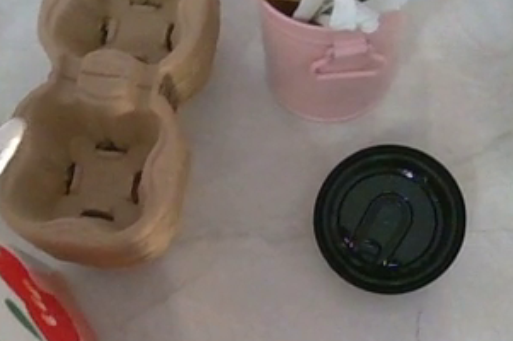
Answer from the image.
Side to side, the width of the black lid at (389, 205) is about 89 mm.
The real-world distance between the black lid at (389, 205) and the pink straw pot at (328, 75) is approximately 89 mm.
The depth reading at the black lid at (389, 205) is 420 mm.
